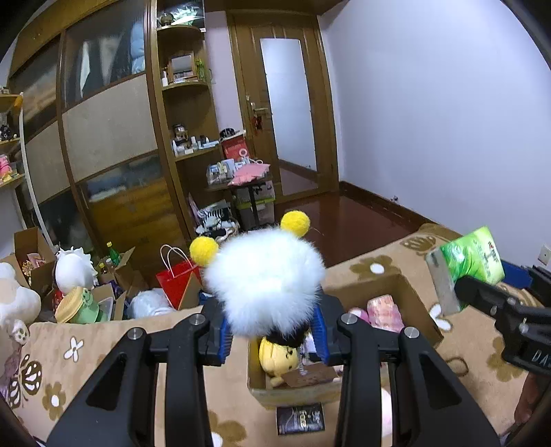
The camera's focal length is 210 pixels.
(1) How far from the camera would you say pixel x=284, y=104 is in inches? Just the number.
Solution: 69.3
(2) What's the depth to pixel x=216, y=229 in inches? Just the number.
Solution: 49.5
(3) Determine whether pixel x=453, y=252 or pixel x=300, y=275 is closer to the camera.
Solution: pixel x=300, y=275
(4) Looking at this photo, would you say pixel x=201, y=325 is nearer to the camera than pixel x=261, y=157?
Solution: yes
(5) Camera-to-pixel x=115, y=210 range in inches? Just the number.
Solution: 44.1
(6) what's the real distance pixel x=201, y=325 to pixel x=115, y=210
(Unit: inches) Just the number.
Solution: 57.4
